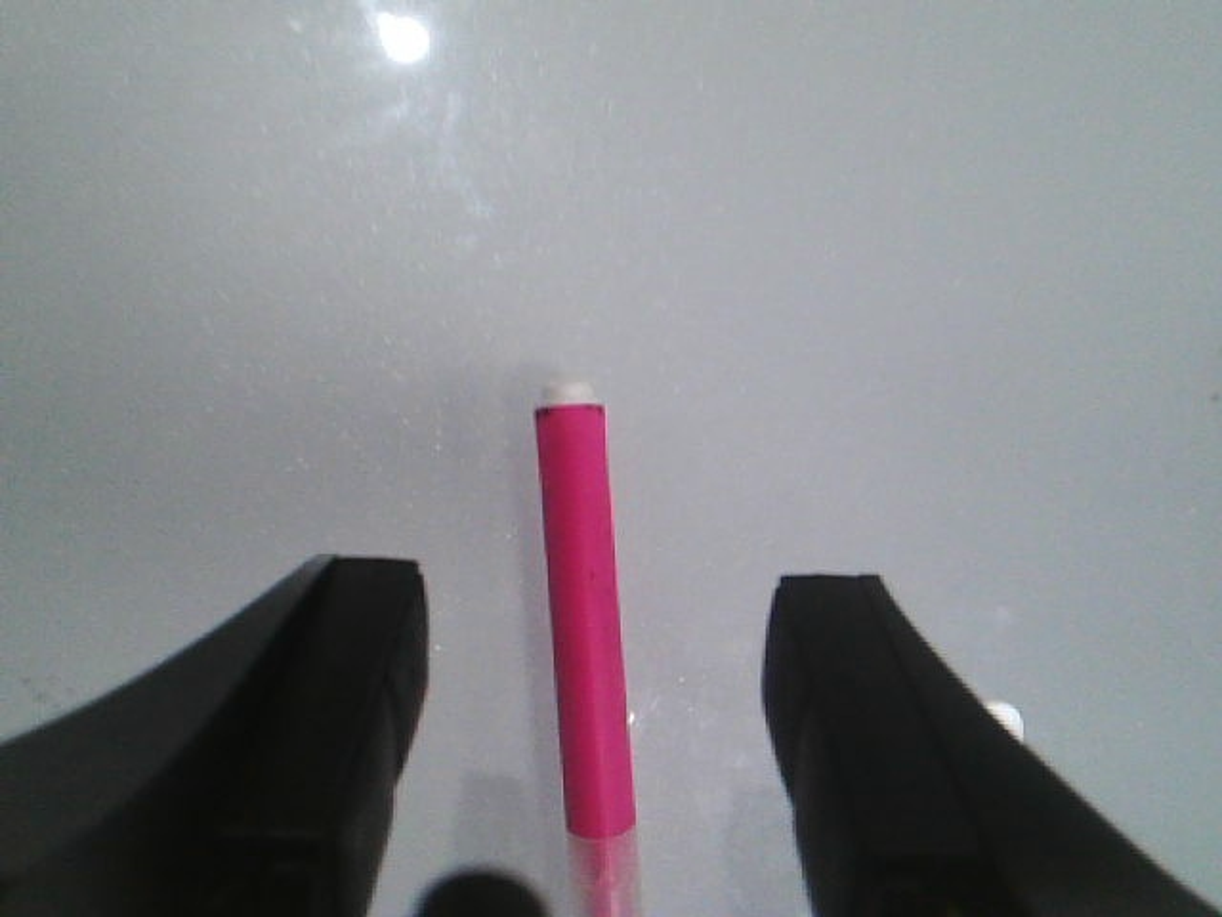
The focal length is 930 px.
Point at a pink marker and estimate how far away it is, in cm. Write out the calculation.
Location: (569, 421)
Edge pixels: (555, 652), (621, 647)
Size in pixels = √((621 - 555)² + (652 - 647)²) = 66 px
Physical size ≈ 1.4 cm
Depth = focal length × physical size / size in pixels = 930 × 1.4 / 66 = 19.7 cm
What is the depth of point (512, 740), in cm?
20.9
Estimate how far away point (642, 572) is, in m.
0.214
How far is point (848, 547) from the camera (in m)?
0.219
